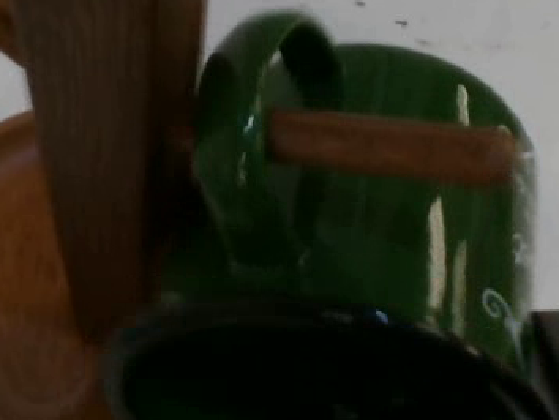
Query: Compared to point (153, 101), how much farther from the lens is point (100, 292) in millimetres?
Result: 86
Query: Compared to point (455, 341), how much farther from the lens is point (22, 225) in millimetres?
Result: 160
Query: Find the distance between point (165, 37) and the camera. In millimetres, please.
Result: 140
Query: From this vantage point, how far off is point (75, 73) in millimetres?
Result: 151
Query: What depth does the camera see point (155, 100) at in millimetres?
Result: 153
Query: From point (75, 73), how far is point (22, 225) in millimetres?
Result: 159
